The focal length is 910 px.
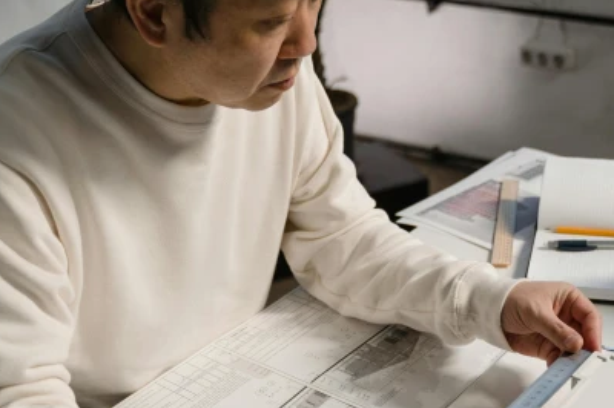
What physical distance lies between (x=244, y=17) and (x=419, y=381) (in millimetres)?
429

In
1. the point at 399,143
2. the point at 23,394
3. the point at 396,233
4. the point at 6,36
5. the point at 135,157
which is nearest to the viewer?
the point at 23,394

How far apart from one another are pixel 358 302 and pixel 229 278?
165 millimetres

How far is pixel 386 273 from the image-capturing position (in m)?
1.11

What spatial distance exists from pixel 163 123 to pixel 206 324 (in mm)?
269

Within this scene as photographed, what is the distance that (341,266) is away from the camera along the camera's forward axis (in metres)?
1.16

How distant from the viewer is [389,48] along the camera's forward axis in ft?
9.87

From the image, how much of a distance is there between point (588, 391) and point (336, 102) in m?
1.60

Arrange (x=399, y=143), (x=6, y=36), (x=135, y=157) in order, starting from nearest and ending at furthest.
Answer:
1. (x=135, y=157)
2. (x=6, y=36)
3. (x=399, y=143)

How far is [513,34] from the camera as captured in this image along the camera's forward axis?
8.76ft

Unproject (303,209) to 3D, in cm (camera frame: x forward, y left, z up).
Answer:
(122, 0, -1)

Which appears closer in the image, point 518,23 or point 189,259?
point 189,259

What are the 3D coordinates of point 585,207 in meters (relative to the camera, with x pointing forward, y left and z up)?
(1.33, -0.42, 0.00)

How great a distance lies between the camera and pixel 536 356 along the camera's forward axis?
99cm

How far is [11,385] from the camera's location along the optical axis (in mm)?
831

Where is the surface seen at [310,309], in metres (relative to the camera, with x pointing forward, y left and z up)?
(1.17, -0.01, -0.14)

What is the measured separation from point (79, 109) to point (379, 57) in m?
2.18

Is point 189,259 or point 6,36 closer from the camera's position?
point 189,259

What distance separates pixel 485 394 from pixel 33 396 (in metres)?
0.46

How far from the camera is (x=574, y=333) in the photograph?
94 cm

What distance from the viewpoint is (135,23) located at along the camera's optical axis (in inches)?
35.5

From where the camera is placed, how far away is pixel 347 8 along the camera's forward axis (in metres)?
3.05
